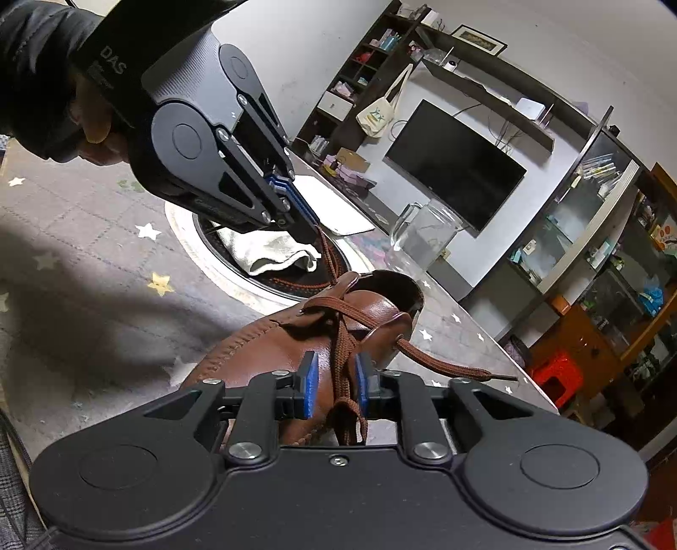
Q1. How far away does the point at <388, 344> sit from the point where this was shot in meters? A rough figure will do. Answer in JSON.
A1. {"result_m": 0.2}

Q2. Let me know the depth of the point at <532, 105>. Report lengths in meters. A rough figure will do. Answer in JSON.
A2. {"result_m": 1.6}

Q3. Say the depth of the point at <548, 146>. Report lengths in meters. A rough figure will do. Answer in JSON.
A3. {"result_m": 1.7}

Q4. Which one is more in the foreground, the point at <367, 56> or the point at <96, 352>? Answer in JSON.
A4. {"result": "point at <96, 352>"}

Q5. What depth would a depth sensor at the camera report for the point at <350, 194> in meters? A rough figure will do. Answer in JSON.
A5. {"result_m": 2.3}

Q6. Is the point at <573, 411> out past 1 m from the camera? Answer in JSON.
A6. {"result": true}

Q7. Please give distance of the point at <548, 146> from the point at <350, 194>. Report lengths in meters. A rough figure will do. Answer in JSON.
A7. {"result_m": 1.5}

